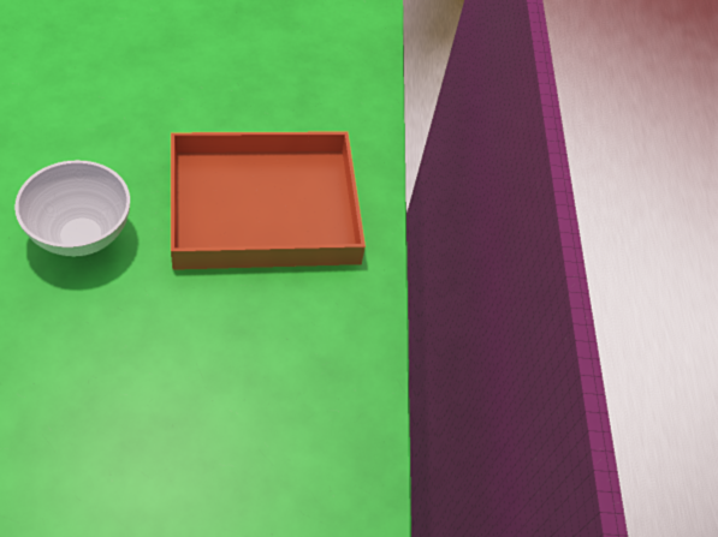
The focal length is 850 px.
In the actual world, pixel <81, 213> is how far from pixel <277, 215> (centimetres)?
24.0 cm
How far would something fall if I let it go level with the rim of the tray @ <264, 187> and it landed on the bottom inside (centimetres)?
3.3 cm
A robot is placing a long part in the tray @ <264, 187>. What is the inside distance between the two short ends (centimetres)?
22.0 cm
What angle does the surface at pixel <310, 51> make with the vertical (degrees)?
90°
